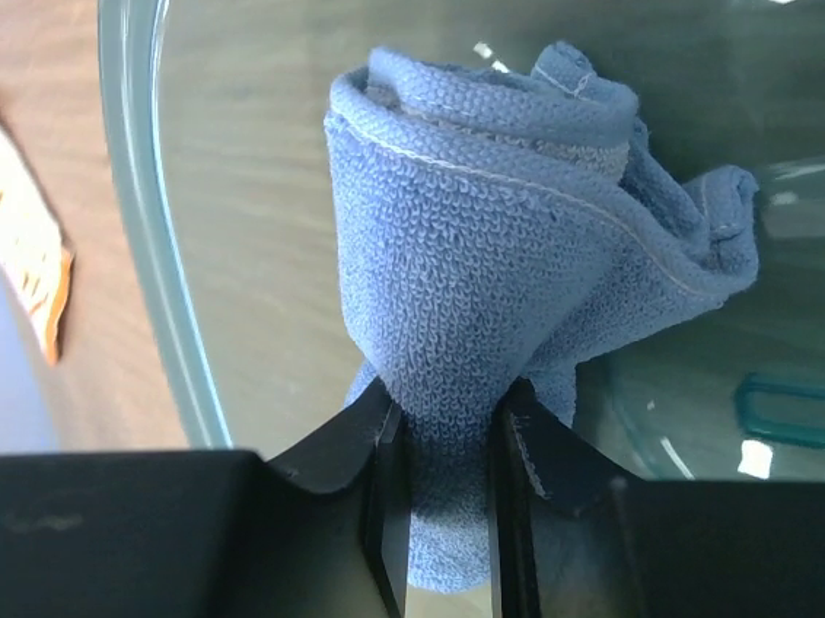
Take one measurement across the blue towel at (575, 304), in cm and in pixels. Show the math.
Real span ≈ 7.6 cm
Endpoints: (346, 326), (738, 290)
Span in the image = √((738 − 346)² + (326 − 290)²) = 394 px
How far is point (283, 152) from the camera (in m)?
0.232
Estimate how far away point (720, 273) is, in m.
0.113
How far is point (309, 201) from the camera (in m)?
0.230
